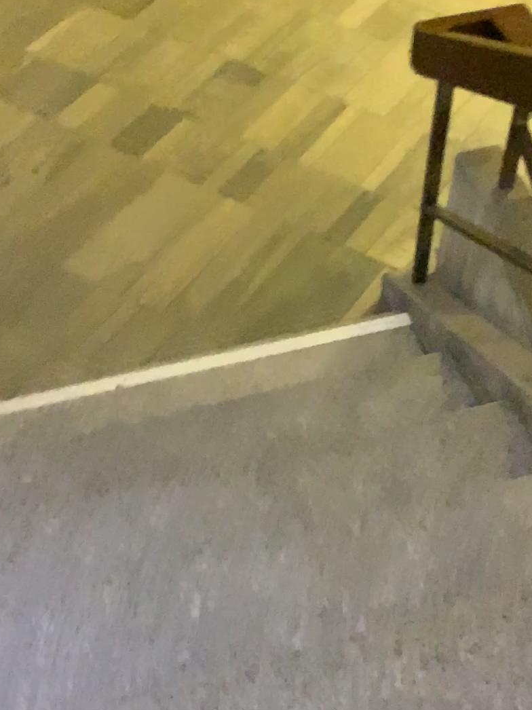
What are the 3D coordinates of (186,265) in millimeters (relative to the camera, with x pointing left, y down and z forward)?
(265, -299, 3628)

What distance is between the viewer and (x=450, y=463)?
2.48 meters

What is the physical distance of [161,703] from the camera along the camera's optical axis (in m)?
1.86

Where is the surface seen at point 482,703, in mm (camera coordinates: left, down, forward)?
(-356, 575, 1765)

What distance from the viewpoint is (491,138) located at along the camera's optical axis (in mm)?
3673

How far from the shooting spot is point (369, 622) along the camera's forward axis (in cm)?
199

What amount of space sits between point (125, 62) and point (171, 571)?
2.76m

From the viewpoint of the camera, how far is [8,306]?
350 centimetres

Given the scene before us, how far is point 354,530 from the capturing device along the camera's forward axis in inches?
90.3

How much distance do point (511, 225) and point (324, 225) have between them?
32.8 inches

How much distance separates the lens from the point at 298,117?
4.18 m

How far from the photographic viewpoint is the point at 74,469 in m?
2.70

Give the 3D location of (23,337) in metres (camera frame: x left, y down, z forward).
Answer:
(0.76, -0.06, 3.39)

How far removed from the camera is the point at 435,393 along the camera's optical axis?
2805mm
